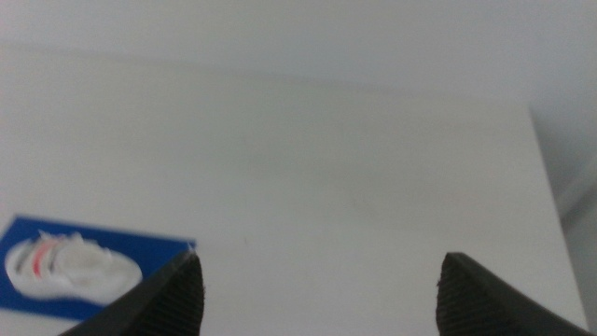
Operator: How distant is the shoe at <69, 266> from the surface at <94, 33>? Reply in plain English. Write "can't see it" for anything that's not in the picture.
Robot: Around 0.399 m, point to point.
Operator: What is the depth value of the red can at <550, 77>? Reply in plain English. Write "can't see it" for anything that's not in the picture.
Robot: can't see it
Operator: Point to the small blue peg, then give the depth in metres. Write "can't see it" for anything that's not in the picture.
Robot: can't see it
